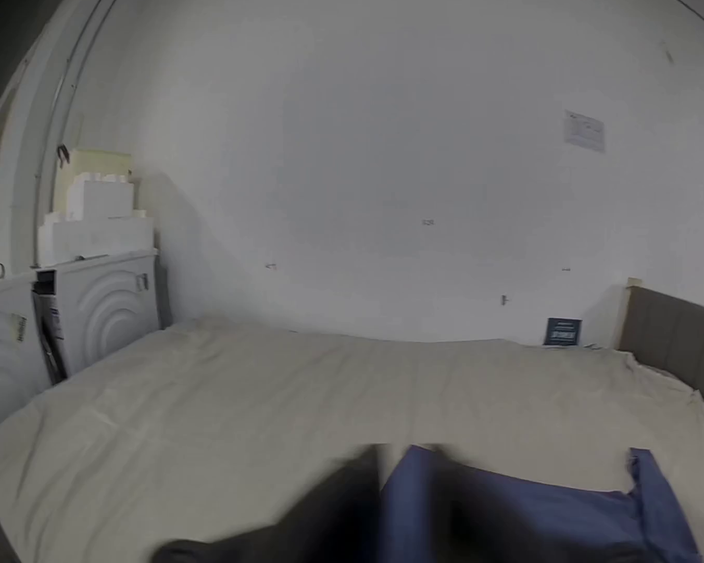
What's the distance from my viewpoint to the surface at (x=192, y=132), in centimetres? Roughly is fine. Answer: 127 cm
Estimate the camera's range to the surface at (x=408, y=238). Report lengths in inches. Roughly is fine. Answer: 45 in
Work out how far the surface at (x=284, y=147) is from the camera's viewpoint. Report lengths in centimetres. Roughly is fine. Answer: 119 cm
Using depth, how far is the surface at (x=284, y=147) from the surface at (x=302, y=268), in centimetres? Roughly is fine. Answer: 53 cm
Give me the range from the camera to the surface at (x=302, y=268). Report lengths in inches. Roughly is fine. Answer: 49 in
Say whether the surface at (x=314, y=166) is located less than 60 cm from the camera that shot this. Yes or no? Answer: no
